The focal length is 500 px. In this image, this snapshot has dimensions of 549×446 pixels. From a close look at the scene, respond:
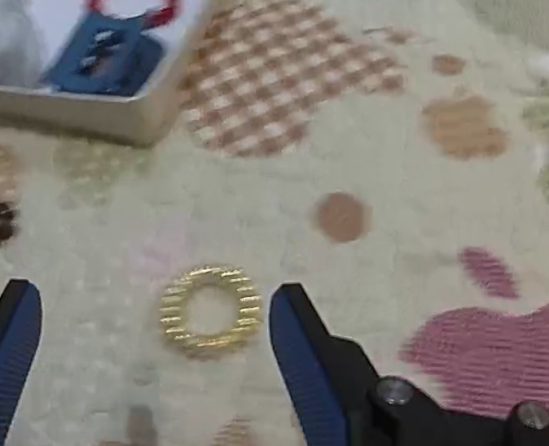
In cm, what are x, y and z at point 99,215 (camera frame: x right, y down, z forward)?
(-8.6, -0.3, 23.6)

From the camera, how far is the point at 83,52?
0.844ft

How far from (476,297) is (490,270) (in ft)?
0.05

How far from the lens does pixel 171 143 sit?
0.26 metres

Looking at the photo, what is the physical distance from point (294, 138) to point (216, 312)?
0.10m

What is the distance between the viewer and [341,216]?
0.769ft

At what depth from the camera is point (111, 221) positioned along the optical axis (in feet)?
0.77

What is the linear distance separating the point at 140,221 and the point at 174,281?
36 millimetres

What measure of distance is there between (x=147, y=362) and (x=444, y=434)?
0.15 m

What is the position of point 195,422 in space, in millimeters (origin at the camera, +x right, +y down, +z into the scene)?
(-28, 81, 189)

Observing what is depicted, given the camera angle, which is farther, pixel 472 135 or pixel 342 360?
pixel 472 135

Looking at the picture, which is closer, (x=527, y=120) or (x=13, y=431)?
(x=13, y=431)

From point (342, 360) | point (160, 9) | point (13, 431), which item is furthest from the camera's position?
point (160, 9)

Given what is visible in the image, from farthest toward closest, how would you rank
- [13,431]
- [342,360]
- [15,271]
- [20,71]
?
[20,71] > [15,271] > [13,431] > [342,360]

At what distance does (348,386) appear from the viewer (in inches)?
3.56

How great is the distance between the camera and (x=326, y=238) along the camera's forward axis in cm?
22.9

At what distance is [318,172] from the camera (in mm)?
246

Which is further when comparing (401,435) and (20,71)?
(20,71)

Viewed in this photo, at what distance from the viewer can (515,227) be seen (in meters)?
0.23

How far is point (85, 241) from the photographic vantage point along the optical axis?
22.8 centimetres

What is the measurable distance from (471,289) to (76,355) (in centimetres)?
17.8

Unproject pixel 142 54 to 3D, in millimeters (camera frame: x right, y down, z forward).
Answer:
(-71, -93, 258)

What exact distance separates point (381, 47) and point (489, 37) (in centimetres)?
8.0
